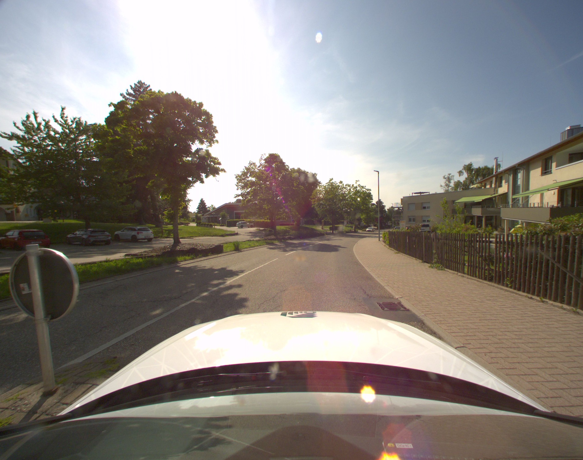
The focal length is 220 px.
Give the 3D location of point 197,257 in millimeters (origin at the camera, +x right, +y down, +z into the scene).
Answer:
(-5195, 1493, 11522)

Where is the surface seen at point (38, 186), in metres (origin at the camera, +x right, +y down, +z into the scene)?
(-22.65, -3.67, 19.20)

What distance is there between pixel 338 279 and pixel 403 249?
279 inches

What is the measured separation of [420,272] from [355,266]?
8.08 ft

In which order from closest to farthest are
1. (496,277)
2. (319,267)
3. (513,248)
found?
(513,248)
(496,277)
(319,267)

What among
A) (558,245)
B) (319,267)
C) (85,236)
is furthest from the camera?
(85,236)

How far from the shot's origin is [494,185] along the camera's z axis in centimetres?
3672

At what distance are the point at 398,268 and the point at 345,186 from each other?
37.6 m

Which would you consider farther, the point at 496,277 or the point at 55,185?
the point at 55,185

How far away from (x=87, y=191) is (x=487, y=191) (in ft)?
187

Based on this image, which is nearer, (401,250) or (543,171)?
(401,250)

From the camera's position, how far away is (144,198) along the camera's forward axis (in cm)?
3297

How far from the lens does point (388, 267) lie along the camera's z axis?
27.1 feet

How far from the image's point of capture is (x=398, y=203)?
184 feet

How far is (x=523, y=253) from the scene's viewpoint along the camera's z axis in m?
4.61

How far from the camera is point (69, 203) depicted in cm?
2106

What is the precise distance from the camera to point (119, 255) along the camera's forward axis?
44.7ft

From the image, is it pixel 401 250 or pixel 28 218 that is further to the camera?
pixel 28 218

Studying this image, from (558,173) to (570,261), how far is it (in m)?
24.2

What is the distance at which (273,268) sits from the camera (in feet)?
28.4

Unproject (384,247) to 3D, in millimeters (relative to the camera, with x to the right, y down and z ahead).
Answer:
(6529, 1397, 16116)

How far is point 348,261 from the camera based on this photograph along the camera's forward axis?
405 inches

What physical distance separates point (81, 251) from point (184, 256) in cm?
1071
